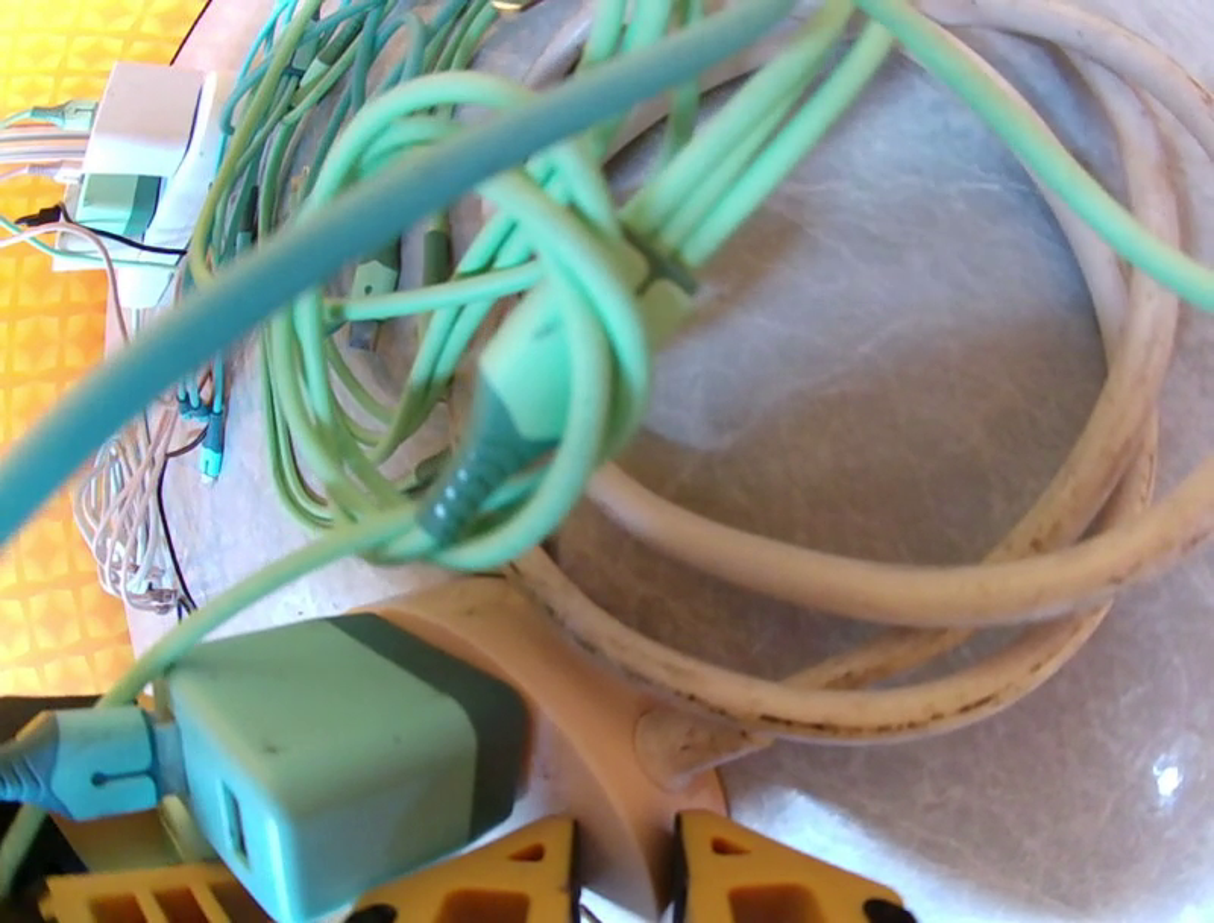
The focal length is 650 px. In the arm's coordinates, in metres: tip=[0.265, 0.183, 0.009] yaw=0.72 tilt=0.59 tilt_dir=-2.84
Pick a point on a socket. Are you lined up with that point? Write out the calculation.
Socket: at (563, 683)
Spot straight below the gripper: (646, 814)
Offset right in the image: about -0.013 m
Offset up in the image: about 0.021 m
Image right, in the arm's axes = (cos(yaw), sin(yaw)) = (cos(0.72), sin(0.72)) = (0.752, 0.659)
Image up, in the arm's axes = (-sin(yaw), cos(yaw)) = (-0.659, 0.752)
Move = offset right * image right + offset up * image up = -0.013 * (0.752, 0.659) + 0.021 * (-0.659, 0.752) = (-0.024, 0.007) m
New position = tip + move = (0.265, 0.183) + (-0.024, 0.007) = (0.241, 0.190) m
Distance to move = sqrt((-0.024)^2 + 0.007^2) = 0.025 m
Lined up (within 0.02 m)? 0.025 >= 0.02, so no
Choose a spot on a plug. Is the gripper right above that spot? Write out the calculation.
Plug: at (334, 759)
Spot straight below the gripper: (646, 814)
Offset right in the image: about -0.023 m
Offset up in the image: about 0.022 m
Image right, in the arm's axes = (cos(yaw), sin(yaw)) = (cos(0.72), sin(0.72)) = (0.752, 0.659)
Image up, in the arm's axes = (-sin(yaw), cos(yaw)) = (-0.659, 0.752)
Move = offset right * image right + offset up * image up = -0.023 * (0.752, 0.659) + 0.022 * (-0.659, 0.752) = (-0.032, 0.001) m
New position = tip + move = (0.265, 0.183) + (-0.032, 0.001) = (0.233, 0.184) m
Distance to move = sqrt((-0.032)^2 + 0.001^2) = 0.032 m
Lined up (within 0.02 m)? 0.032 >= 0.02, so no
